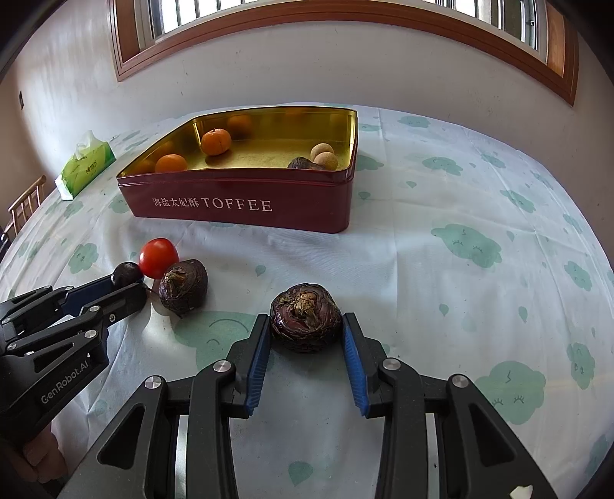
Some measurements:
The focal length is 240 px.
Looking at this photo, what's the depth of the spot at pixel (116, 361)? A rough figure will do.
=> 0.11 meters
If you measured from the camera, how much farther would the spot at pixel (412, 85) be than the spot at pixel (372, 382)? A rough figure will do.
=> 0.35 meters
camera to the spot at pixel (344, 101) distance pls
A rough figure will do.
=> 0.50 meters
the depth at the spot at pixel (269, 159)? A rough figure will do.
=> 0.26 meters
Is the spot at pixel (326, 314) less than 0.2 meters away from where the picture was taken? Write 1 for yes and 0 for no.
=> 1
